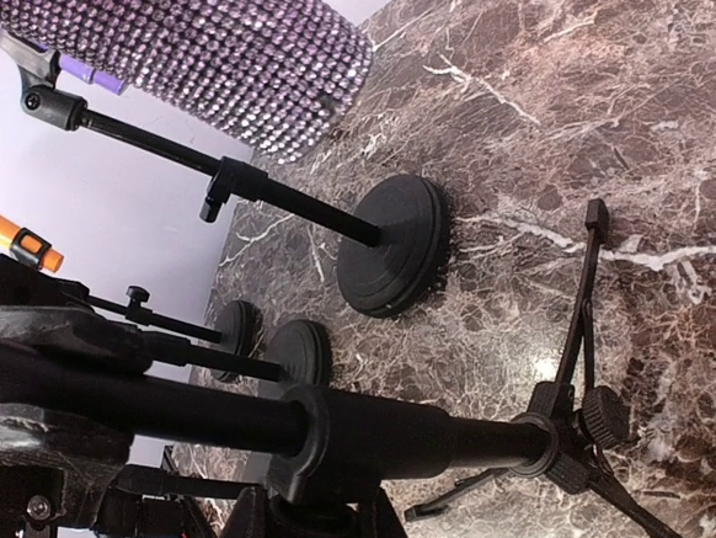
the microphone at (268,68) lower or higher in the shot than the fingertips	higher
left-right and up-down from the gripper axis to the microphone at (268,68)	left 8 millimetres; up 94 millimetres
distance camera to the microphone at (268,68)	69 millimetres
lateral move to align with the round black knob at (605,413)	right 94 millimetres
